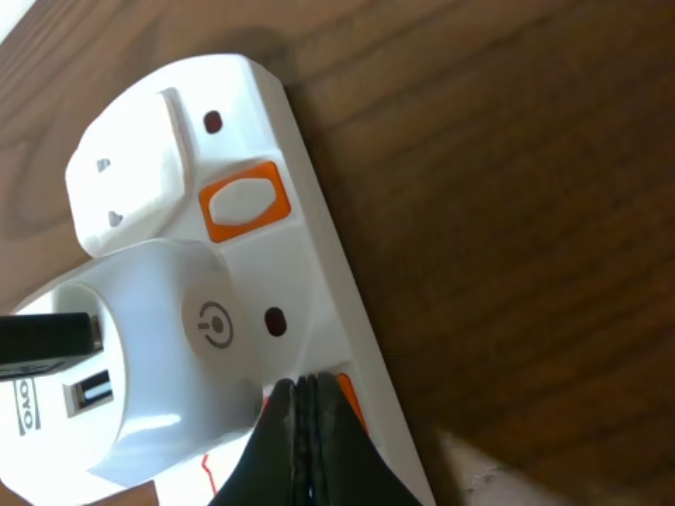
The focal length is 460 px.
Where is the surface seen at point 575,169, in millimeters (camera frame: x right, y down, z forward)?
(51, -18, 104)

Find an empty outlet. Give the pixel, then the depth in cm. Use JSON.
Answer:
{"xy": [134, 177], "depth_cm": 12.1}

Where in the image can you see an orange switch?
(350, 398)

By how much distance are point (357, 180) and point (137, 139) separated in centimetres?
6.2

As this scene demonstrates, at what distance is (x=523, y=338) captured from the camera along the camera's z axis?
0.346 feet

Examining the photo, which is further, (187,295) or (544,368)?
(544,368)

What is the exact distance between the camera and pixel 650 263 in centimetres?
9.7

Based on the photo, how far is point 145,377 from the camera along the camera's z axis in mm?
77

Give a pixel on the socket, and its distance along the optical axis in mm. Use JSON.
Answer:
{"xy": [298, 253], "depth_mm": 108}

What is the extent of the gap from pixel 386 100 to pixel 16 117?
0.605 feet

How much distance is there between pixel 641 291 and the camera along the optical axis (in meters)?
0.097

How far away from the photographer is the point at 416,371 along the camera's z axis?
0.376 feet

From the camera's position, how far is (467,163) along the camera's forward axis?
11.3 cm

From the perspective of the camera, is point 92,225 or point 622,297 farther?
point 92,225

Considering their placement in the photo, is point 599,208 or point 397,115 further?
point 397,115

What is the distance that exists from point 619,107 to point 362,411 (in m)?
0.084

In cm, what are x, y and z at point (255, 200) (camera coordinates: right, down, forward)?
(-2.0, -1.3, 11.1)

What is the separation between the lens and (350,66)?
12.8cm

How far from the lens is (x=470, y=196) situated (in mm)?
112

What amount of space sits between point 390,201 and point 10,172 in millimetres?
189
